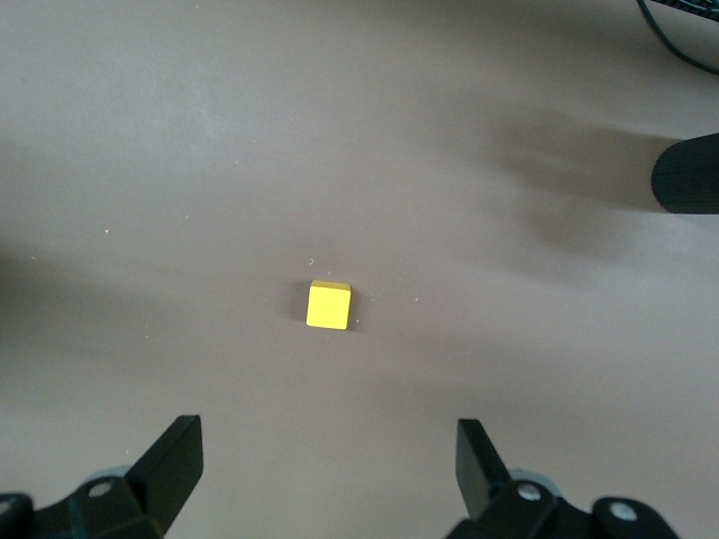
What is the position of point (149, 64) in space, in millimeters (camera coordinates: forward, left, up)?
(532, 262, 256)

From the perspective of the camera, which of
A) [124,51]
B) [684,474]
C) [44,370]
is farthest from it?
[684,474]

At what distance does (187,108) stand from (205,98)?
2.6cm

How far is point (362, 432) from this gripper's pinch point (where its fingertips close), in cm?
47.2

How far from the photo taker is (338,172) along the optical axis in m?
0.556

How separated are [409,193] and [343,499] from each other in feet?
1.440

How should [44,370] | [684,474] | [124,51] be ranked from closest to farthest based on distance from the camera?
1. [124,51]
2. [44,370]
3. [684,474]

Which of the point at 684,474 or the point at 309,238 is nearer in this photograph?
the point at 309,238

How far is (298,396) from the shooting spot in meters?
0.596

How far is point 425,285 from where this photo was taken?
579mm

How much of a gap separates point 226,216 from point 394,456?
403 mm

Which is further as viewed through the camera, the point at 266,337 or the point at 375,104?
the point at 266,337

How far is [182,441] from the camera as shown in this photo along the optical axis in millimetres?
134

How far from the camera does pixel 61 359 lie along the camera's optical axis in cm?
58.0

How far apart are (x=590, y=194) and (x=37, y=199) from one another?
2.347 feet

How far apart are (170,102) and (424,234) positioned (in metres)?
0.360

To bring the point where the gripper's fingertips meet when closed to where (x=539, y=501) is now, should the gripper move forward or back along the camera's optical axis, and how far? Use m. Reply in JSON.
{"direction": "back", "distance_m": 0.064}

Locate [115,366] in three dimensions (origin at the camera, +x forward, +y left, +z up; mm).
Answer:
(583, 334, -129)

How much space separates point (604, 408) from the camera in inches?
23.97

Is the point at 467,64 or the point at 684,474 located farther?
the point at 684,474

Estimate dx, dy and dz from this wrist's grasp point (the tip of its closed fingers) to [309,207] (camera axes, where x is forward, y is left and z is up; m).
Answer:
(0.397, 0.057, 0.142)

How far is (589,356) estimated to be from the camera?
59.8 centimetres

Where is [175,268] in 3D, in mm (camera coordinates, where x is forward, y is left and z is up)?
(567, 244, 3)

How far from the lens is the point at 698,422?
615mm

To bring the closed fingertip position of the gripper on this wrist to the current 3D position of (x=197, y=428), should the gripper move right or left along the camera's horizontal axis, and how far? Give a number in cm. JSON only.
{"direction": "left", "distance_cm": 4.7}

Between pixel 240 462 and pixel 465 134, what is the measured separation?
53.9 centimetres

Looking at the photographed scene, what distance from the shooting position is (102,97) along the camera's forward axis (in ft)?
1.759
